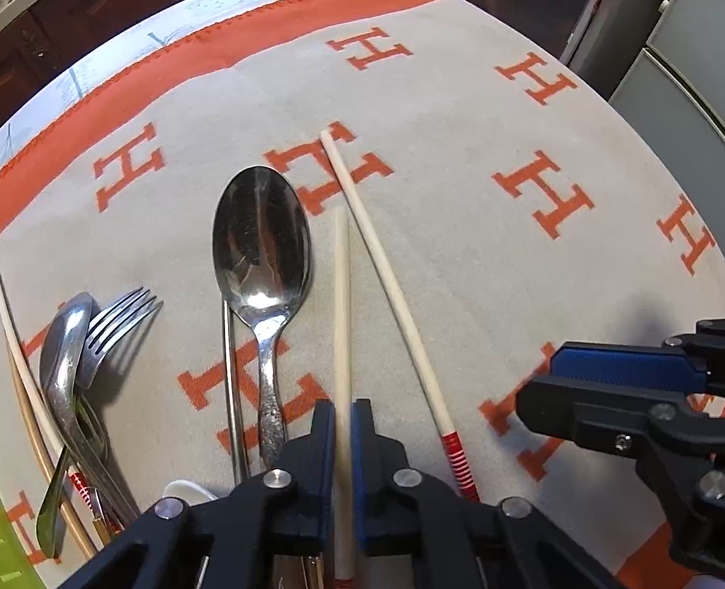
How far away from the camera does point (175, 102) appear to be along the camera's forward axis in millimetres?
177

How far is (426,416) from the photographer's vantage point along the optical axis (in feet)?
0.42

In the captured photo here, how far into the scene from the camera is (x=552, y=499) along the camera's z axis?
0.382 ft

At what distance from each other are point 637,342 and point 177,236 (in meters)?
0.23

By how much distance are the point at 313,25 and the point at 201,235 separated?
191mm

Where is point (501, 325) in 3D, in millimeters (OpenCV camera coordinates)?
(58, 12, 141)

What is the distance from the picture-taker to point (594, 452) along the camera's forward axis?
0.404 feet

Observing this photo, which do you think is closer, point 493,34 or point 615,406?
point 615,406

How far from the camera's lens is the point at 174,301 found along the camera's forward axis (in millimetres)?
137

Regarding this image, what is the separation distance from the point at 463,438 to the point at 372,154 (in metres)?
0.14

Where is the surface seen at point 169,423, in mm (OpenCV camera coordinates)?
(-78, 51, 121)

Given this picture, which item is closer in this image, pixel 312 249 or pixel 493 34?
pixel 312 249

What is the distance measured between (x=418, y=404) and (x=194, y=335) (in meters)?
0.09

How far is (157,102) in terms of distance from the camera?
17.8 cm

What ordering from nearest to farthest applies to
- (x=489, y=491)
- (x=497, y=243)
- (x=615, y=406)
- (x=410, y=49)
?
(x=615, y=406) → (x=489, y=491) → (x=497, y=243) → (x=410, y=49)

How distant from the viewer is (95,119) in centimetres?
17.5

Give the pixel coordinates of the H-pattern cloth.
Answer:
(497, 123)

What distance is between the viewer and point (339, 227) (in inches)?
5.95
